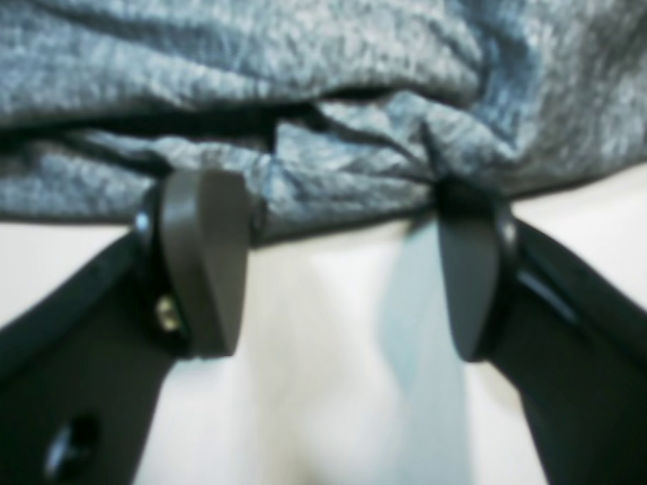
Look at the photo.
Next: point (563, 35) or point (49, 314), which is closer to the camera?
point (49, 314)
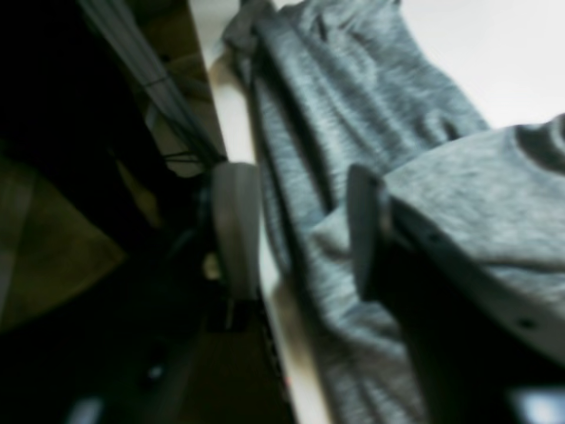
Next: point (547, 132) or point (272, 128), which is closer to the camera?
point (547, 132)
